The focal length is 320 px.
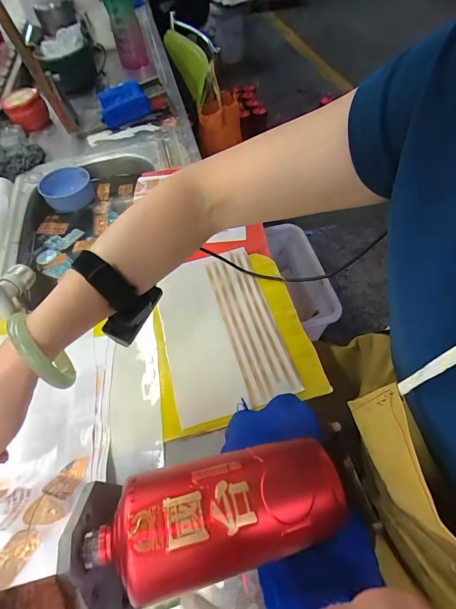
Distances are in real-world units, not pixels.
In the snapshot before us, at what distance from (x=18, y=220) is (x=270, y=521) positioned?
0.735m

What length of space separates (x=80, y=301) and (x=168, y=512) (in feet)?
0.565

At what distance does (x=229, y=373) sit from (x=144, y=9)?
77.38 inches

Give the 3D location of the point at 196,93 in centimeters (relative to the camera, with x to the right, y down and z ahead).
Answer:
(-10.7, -72.5, 109.6)

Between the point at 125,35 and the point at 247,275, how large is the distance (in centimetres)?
99.0

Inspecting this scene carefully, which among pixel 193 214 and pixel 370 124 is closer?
pixel 370 124

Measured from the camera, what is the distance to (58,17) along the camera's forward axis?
1078mm

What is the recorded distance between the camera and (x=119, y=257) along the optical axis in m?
0.285

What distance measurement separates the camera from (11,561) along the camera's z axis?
0.318m

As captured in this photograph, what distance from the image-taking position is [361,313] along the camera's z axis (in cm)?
115.4

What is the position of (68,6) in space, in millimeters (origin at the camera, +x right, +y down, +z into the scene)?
(-518, -966, 1032)

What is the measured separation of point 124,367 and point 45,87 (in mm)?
685

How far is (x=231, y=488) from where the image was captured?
236mm

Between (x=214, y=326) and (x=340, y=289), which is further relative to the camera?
(x=340, y=289)

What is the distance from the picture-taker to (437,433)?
23.1 centimetres

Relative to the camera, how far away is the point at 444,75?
0.168 m

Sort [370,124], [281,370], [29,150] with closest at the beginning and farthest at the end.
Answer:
1. [370,124]
2. [281,370]
3. [29,150]

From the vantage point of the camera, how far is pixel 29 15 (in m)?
1.102

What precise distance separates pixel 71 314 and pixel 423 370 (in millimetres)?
267

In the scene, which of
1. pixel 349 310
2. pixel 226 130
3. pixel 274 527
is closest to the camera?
pixel 274 527

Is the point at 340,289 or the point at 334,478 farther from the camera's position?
the point at 340,289

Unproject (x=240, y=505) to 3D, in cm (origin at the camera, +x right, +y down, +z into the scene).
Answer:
(0.9, 14.5, 23.1)

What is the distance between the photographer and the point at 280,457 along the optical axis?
0.885ft
